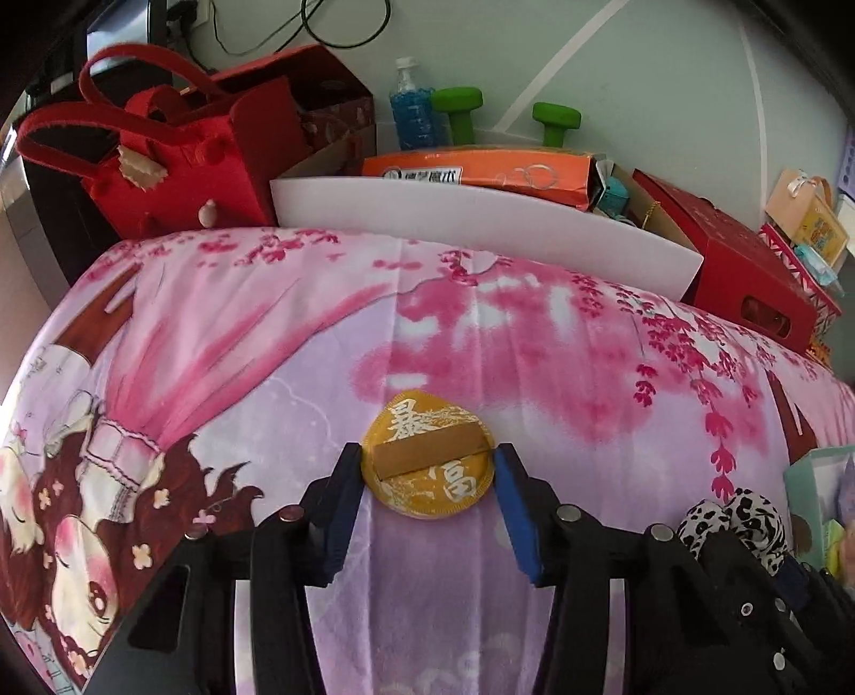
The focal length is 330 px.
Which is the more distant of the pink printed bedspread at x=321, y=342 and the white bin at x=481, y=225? The white bin
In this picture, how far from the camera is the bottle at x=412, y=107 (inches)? 14.3 in
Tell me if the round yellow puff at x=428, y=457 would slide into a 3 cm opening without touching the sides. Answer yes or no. No
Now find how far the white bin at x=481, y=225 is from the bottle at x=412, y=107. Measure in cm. 29.5 cm
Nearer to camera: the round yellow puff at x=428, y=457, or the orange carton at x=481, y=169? The round yellow puff
